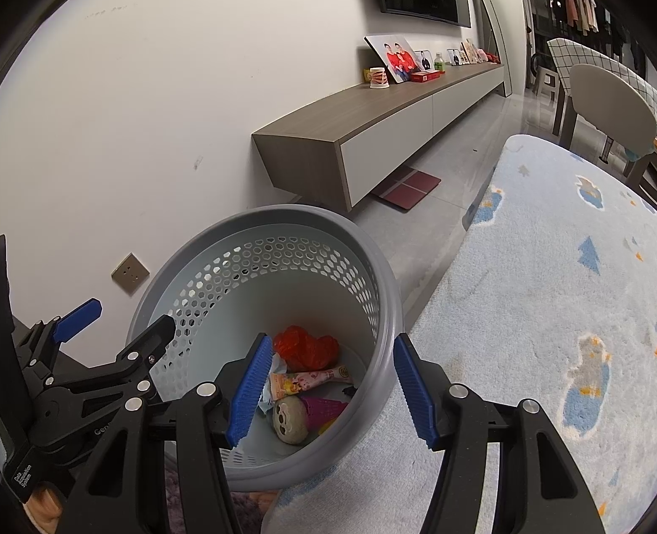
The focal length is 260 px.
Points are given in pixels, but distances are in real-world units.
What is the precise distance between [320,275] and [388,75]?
95.3 cm

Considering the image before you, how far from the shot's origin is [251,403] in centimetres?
8.5

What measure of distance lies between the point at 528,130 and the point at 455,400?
217.8cm

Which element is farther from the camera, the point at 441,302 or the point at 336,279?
the point at 336,279

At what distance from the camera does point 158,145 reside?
19.01 inches

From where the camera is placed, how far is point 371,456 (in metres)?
0.124

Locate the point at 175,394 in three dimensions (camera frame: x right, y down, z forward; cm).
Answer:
(-16.6, 13.4, 21.7)

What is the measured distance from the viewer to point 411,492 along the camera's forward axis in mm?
103

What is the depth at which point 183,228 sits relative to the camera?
2.086 feet

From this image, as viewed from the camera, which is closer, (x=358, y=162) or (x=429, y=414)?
(x=429, y=414)

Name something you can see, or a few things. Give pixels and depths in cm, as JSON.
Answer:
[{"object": "red mat", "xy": [409, 186], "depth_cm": 95.3}, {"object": "pale blue rug", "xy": [541, 309], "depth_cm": 15.3}]

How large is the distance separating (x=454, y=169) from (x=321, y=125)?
0.720 metres

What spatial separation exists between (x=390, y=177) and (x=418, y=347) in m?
0.967

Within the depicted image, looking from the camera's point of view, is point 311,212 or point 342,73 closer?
point 311,212

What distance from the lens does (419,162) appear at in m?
1.068

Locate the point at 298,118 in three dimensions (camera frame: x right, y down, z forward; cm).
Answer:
(-8.9, -43.8, 66.8)

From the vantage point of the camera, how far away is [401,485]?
0.353 feet

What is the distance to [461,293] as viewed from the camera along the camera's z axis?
0.592 ft
